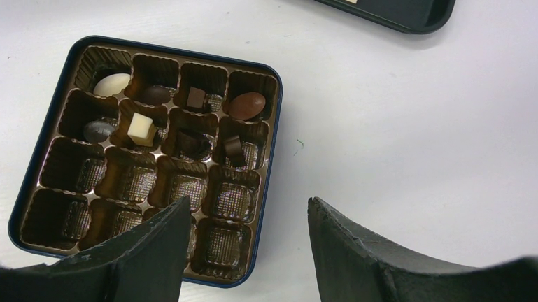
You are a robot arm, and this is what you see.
Input: Estimate the left/right move needed to align the gripper with the brown gridded liner at (x=105, y=183). Measure in cm.
Output: For the brown gridded liner at (x=105, y=183): 12.0 cm to the left.
Input: How far across, left or right, is the round brown chocolate at (x=248, y=105) from the jaws (cm)?
Output: Roughly 0.2 cm to the left.
Input: Depth estimate for the brown gridded liner at (x=105, y=183), please. Measure in cm.
Output: Depth: 25.2 cm.
